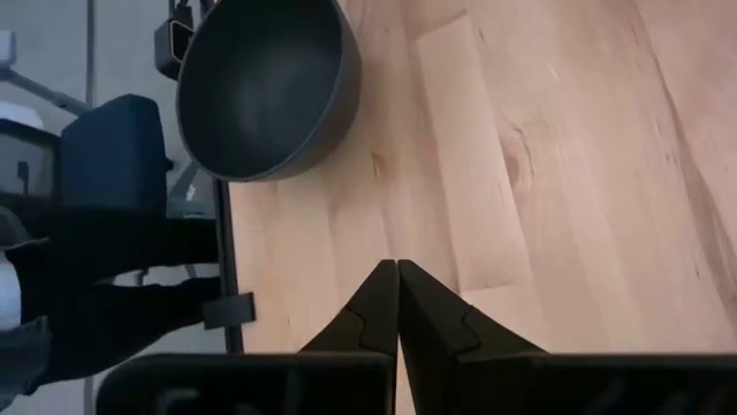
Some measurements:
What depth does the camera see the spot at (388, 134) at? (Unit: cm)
Estimated at 28.5 cm.
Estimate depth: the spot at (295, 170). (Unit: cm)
The spot at (295, 170) sits about 25.1 cm away.
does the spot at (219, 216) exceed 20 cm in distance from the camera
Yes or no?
yes
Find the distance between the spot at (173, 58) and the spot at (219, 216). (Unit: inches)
roughly 5.9 in
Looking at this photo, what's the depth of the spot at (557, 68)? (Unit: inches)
The spot at (557, 68) sits about 9.3 in away.
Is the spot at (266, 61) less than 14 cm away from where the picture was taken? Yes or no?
no
